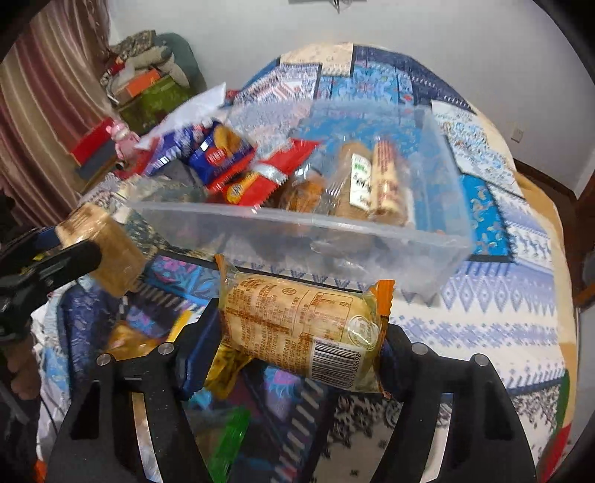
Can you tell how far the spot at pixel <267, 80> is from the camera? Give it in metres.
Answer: 0.397 m
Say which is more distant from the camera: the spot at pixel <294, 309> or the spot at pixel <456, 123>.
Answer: the spot at pixel <456, 123>
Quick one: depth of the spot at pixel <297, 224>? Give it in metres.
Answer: 0.119 m
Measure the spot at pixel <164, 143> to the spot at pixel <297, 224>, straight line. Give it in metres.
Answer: 0.146 m
